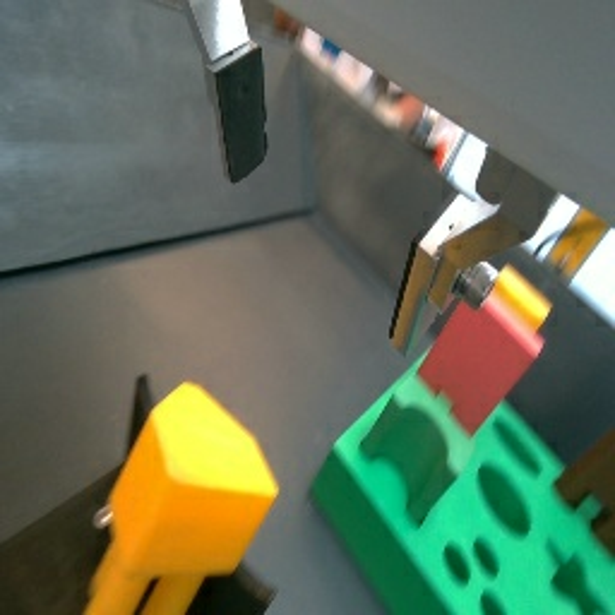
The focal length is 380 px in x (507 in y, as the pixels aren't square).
**Question:** farther from camera: the spot at pixel [392, 140] than the spot at pixel [251, 73]? Return a boolean.
**Answer:** True

**Question:** Give me the depth of the spot at pixel [222, 229]. Measure in millimetres. Just the number.
**Answer:** 487

**Question:** which one is more distant the spot at pixel [580, 515] or the spot at pixel [258, 34]
**Answer:** spot at pixel [258, 34]

**Question:** How far would I have to move to get from the spot at pixel [258, 34] to the spot at pixel [20, 448] in a straight line, in millimetres? Just the number.
**Answer:** 510

**Question:** Please report the distance between the lens and the spot at pixel [289, 375]. Measure in millimetres. Just the number.
**Answer:** 384

